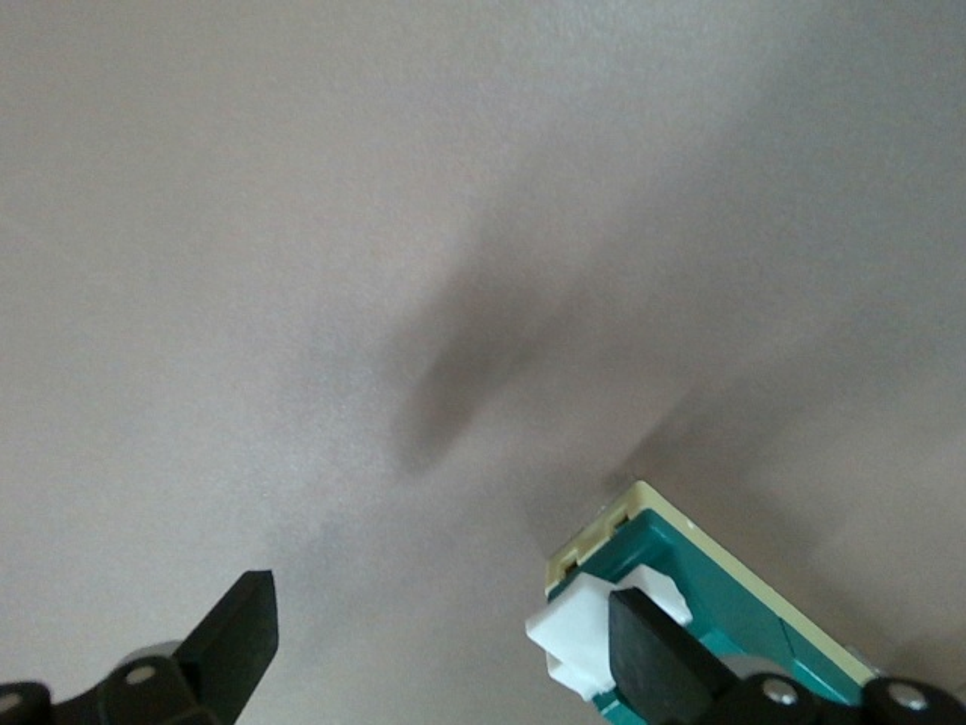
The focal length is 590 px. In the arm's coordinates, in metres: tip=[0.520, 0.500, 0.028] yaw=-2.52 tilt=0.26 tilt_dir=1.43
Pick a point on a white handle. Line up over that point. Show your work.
White handle: at (583, 636)
Where the gripper would land: (468, 521)
Gap right in the image ≈ 0.038 m
Gap up in the image ≈ -0.007 m
Image right, in the arm's axes = (cos(yaw), sin(yaw)) = (cos(-2.52), sin(-2.52)) = (-0.813, -0.582)
Image up, in the arm's axes = (-sin(yaw), cos(yaw)) = (0.582, -0.813)
Move = gap right · image right + gap up · image up = 0.038 · (-0.813, -0.582) + (-0.007) · (0.582, -0.813) = (-0.035, -0.016) m
New position = tip + move = (0.520, 0.500) + (-0.035, -0.016) = (0.485, 0.484) m
Distance to move = √((-0.035)² + (-0.016)²) = 0.038 m
Lined up already (within 0.02 m)? 0.038 ≥ 0.02, so no
